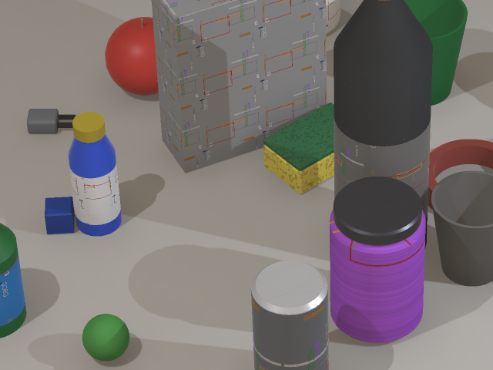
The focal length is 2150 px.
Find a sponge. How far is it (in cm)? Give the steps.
Location: (303, 150)
Edges: (292, 123), (324, 180)
Size in the image = √((324 - 292)² + (180 - 123)²) = 65 px
Actual size ≈ 6.6 cm
Distance = focal length × actual size / size in the image = 2150 × 6.6 / 65 = 218.3 cm
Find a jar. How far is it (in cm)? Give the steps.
Location: (377, 259)
Edges: (377, 176), (377, 342)
Size in the image = 342 - 176 = 166 px
Actual size ≈ 15.2 cm
Distance = focal length × actual size / size in the image = 2150 × 15.2 / 166 = 196.9 cm
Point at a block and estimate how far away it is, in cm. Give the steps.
Location: (59, 215)
Edges: (58, 198), (60, 233)
Size in the image = √((60 - 58)² + (233 - 198)²) = 35 px
Actual size ≈ 3.4 cm
Distance = focal length × actual size / size in the image = 2150 × 3.4 / 35 = 208.9 cm
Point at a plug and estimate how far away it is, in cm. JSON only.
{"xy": [47, 121], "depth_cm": 218.1}
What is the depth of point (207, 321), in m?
1.984
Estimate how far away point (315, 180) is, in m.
2.112
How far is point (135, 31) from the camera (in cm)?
219.3
